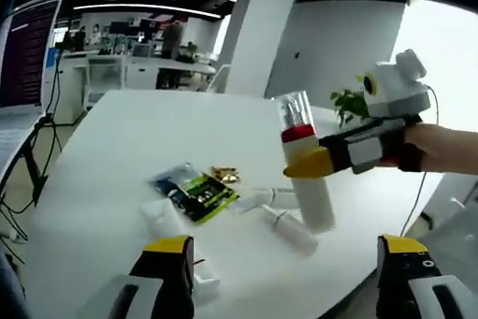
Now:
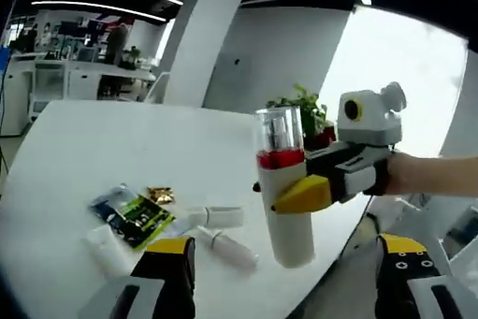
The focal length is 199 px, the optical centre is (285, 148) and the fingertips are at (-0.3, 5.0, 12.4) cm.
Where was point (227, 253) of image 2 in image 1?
[290, 234]
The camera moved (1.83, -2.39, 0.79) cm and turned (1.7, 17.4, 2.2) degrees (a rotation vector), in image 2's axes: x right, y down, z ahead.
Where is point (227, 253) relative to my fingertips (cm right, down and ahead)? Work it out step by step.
Match in image 1: (290, 234)
Lens distortion: too large to triangulate
Estimated depth ~ 29.7 cm
Right of the camera ~ -9.9 cm
Down from the camera ~ 18.1 cm
Offset = (right, down, depth) - fingertips = (-9.9, 18.1, 29.7) - (-0.3, 5.0, 12.4) = (-9.6, 13.1, 17.3) cm
Between the fingers? no
